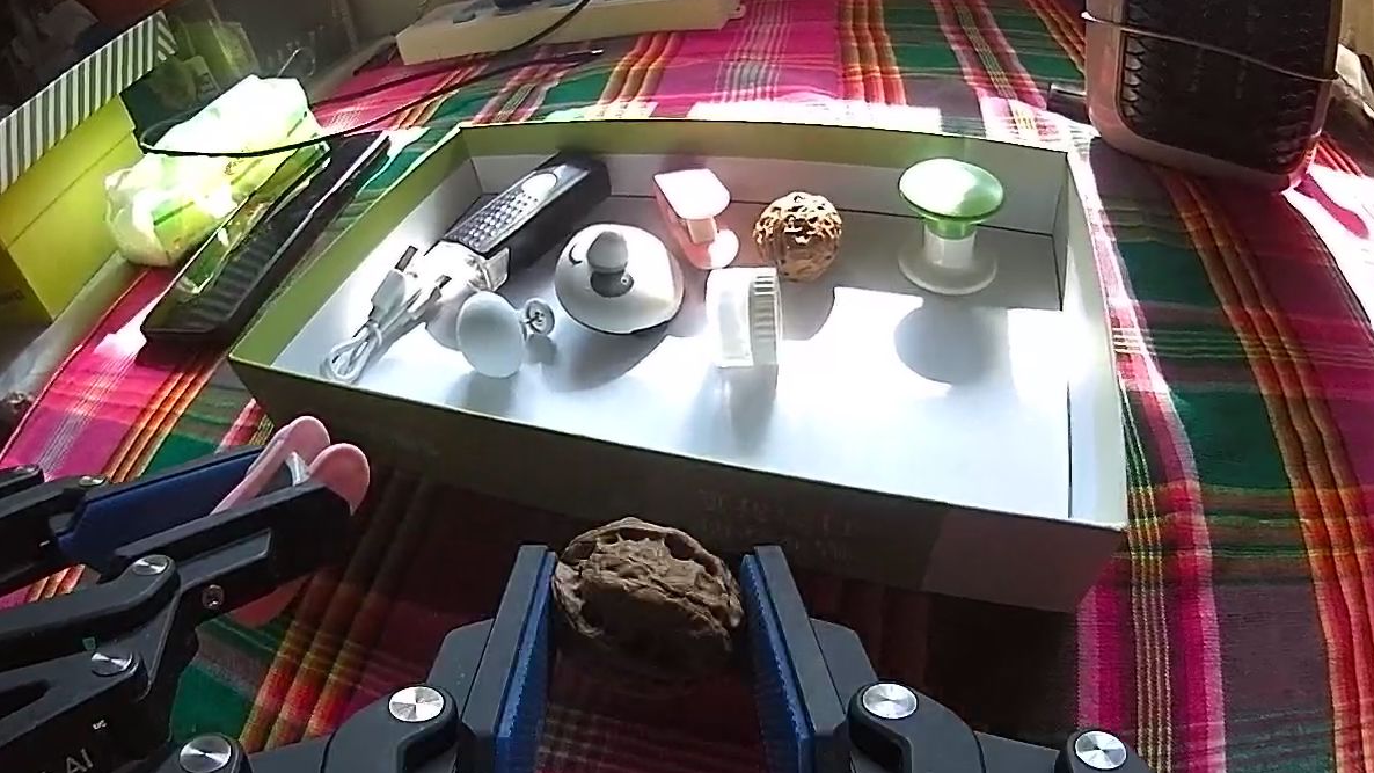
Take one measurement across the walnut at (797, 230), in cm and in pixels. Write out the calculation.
Real span: about 2.7 cm
Opposite edges: (770, 203), (831, 264)
Apparent span = sqrt((831 - 770)^2 + (264 - 203)^2) = 86 px
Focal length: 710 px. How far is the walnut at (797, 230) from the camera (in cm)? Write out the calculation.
Distance = focal length * real span / apparent span = 710 * 2.7 / 86 = 22.3 cm
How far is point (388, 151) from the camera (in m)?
0.363
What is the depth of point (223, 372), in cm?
26.0
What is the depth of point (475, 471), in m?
0.182
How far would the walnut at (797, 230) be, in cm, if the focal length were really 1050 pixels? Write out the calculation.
Distance = focal length * real span / apparent span = 1050 * 2.7 / 86 = 33.0 cm
